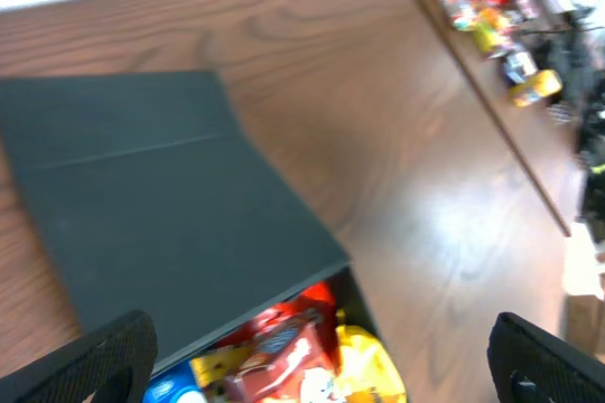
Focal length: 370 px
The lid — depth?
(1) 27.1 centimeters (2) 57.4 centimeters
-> 1
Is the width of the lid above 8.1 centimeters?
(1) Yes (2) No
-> 1
